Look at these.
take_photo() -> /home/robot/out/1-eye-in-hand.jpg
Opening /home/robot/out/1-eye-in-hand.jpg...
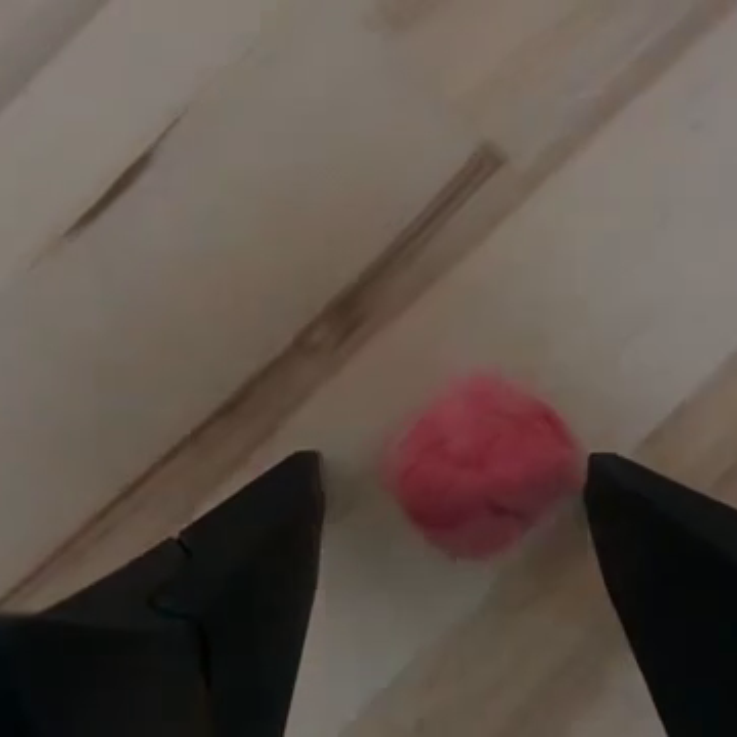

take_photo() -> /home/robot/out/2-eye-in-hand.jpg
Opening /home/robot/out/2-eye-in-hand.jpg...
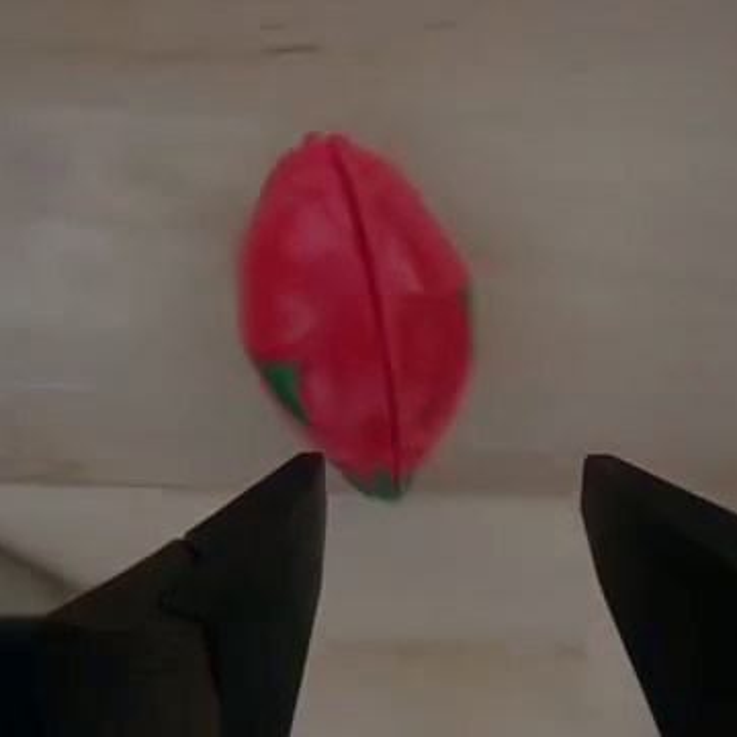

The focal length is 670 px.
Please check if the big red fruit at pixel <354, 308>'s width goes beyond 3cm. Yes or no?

yes

